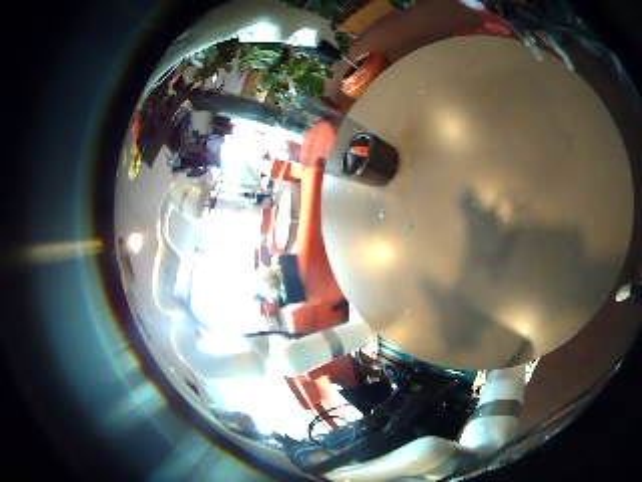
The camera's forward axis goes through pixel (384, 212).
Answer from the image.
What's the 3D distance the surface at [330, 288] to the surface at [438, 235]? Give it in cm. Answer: 114.5 cm
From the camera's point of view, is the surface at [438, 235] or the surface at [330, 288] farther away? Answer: the surface at [330, 288]
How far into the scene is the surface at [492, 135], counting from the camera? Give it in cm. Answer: 21.7 cm
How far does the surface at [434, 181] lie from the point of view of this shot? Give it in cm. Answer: 28.5 cm
